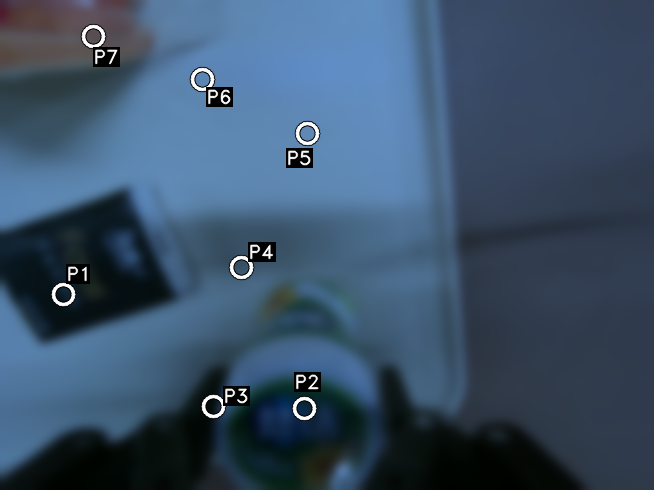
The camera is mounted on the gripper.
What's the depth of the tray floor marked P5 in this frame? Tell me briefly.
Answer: Around 18.3 cm.
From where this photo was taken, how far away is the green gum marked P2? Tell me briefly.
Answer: Its depth is about 12.0 cm.
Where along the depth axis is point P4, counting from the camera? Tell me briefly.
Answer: Approximately 20.0 cm.
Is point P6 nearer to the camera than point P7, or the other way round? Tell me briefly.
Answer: It looks like point P7 is nearer.
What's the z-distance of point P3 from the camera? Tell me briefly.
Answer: Approximately 12.7 cm.
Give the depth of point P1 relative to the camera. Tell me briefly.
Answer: Maybe 17.4 cm.
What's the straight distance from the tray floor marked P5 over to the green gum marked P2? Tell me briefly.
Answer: I get 12.1 cm.
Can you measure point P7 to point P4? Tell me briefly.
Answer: approx 11.3 cm
